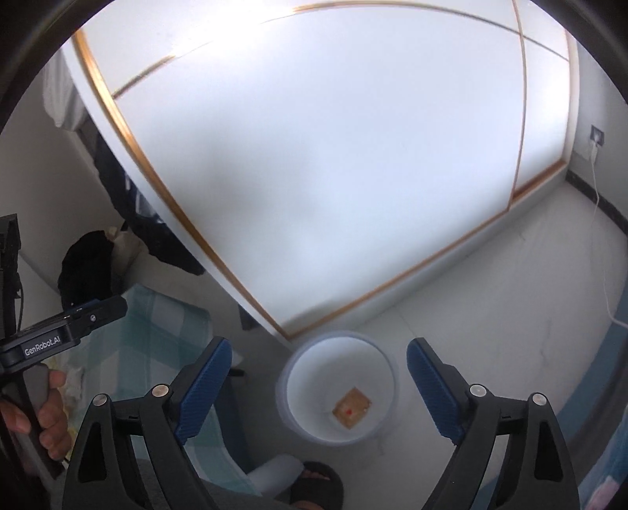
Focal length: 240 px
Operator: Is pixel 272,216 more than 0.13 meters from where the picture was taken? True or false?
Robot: True
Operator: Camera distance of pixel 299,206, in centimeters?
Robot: Approx. 32.2 centimeters
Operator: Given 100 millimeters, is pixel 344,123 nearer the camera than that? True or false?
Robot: False
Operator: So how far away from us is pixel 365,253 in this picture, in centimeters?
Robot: Approx. 43.1 centimeters
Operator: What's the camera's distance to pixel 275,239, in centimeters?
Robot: Approx. 34.0 centimeters
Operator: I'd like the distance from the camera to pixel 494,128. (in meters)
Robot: Approx. 0.343 meters
